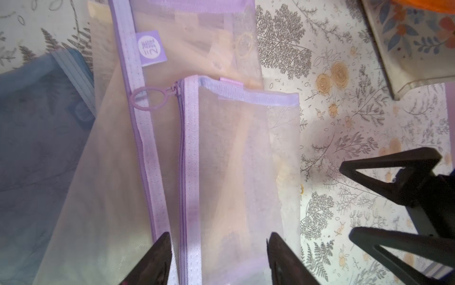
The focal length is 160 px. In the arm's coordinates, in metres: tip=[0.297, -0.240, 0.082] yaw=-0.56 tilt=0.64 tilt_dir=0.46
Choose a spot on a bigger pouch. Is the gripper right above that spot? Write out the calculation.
Bigger pouch: at (110, 172)
Where the gripper would land: (200, 210)
Offset right in the picture ≈ -0.074 m
Offset up in the picture ≈ 0.034 m
Picture right, in the arm's axes = (cos(yaw), sin(yaw)) = (cos(-0.56), sin(-0.56)) = (0.847, -0.531)
Picture up, in the arm's axes = (-sin(yaw), cos(yaw)) = (0.531, 0.847)
Move = offset right × picture right + offset up × picture up = -0.074 × (0.847, -0.531) + 0.034 × (0.531, 0.847) = (-0.045, 0.068) m
New position = tip + move = (0.297, -0.240) + (-0.045, 0.068) = (0.252, -0.172) m
Length of the move = √((-0.045)² + 0.068²) = 0.082 m
Lined up (within 0.02 m)? 0.082 ≥ 0.02, so no
